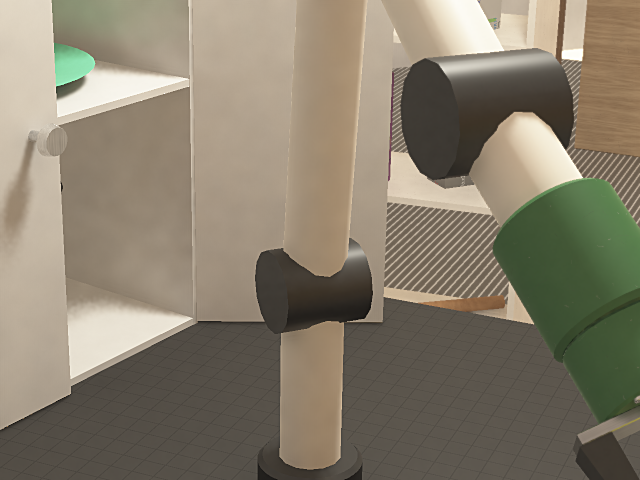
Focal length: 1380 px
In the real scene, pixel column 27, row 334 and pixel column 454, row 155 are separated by 0.60 m, point to point.
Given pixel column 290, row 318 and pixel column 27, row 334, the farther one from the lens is pixel column 27, row 334.
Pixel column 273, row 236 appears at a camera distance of 1.38 m.
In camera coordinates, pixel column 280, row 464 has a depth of 1.08 m.
